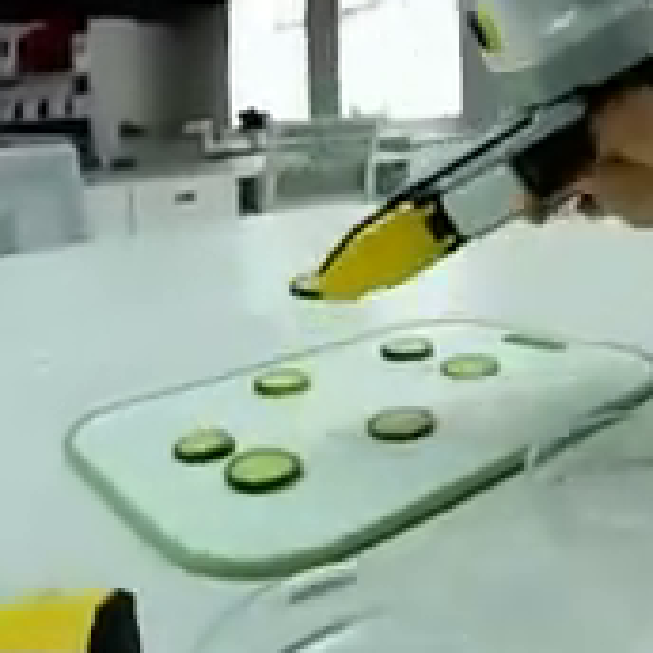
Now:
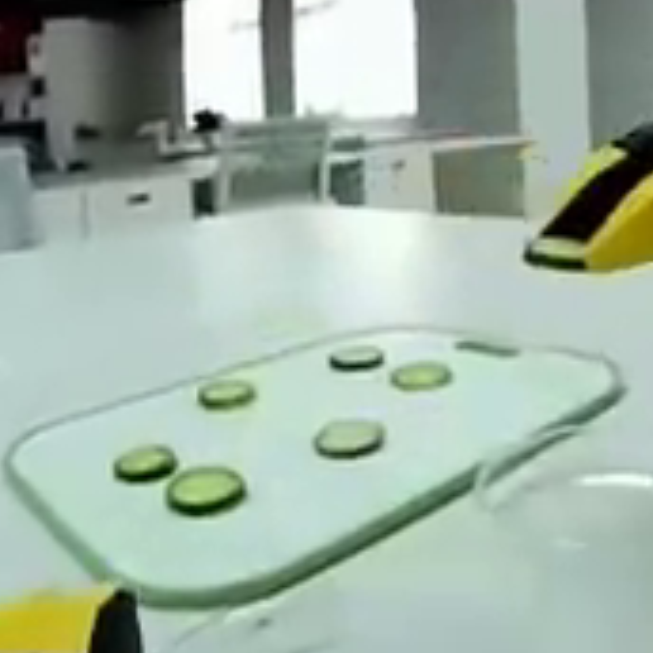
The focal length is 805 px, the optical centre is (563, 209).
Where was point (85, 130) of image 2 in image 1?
[130, 129]
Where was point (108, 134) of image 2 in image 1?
[153, 133]
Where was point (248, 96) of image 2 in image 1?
[293, 96]
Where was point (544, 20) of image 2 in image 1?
hidden
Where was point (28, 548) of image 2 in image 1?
[87, 525]
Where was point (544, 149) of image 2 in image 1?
hidden
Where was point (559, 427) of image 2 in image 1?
[604, 414]
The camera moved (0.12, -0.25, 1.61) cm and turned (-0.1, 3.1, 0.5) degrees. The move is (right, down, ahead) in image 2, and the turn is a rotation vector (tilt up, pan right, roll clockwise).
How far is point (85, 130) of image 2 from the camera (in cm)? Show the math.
In image 1: (130, 129)
Lens distortion: too large to triangulate
Depth ~ 535.5 cm
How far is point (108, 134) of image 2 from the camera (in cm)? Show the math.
In image 1: (153, 133)
Lens distortion: too large to triangulate
Depth ~ 549.9 cm
